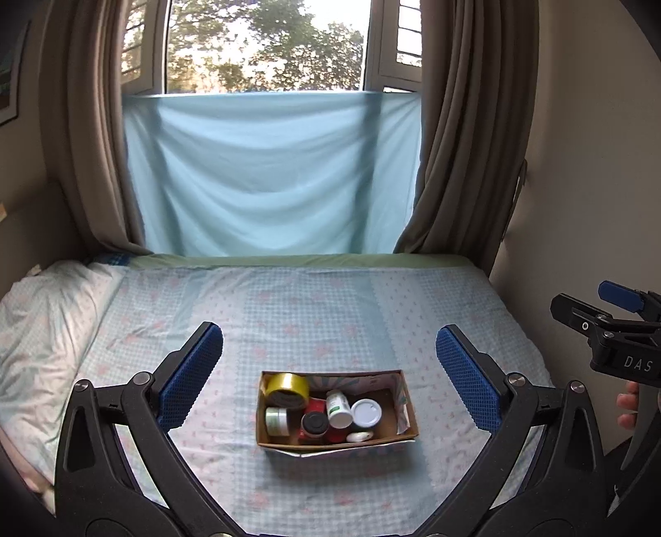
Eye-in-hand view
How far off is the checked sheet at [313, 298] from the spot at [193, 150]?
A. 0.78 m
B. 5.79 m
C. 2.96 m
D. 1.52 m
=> A.
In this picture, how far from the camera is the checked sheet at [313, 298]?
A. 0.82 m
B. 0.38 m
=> A.
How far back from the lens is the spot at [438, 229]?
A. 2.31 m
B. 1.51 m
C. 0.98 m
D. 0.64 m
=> C.
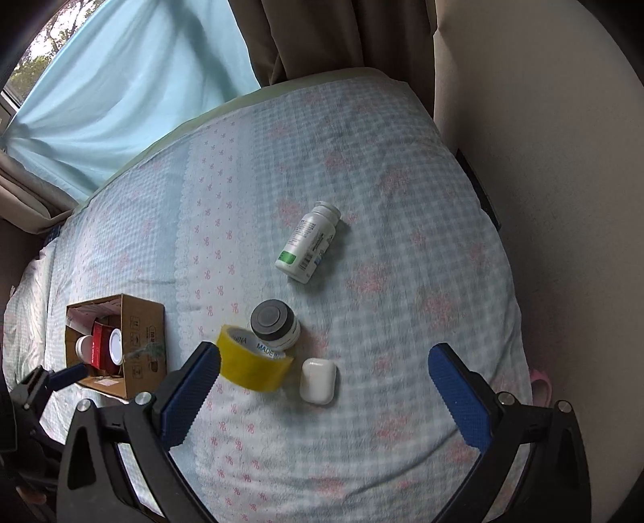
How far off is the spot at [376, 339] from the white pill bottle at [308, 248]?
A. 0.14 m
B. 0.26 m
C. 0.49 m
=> A.
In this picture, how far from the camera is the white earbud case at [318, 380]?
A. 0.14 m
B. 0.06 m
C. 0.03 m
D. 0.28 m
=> D.
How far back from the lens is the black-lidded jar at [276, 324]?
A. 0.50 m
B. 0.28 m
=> B.
